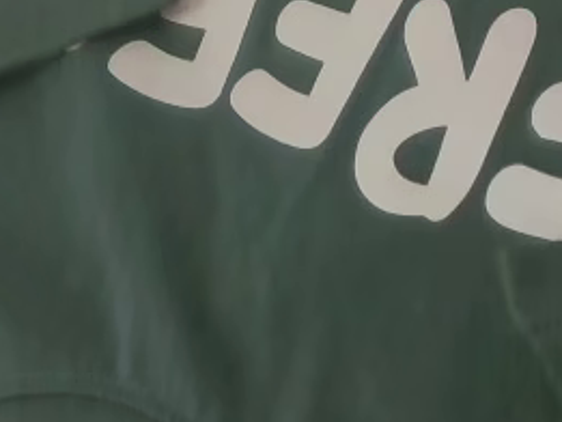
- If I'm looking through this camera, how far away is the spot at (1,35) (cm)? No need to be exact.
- 38 cm
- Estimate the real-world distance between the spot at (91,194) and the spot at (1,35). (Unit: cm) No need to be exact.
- 7 cm
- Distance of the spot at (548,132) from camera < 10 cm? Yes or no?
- no
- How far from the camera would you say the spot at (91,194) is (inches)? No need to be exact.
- 13 in
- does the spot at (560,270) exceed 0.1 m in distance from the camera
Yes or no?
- yes
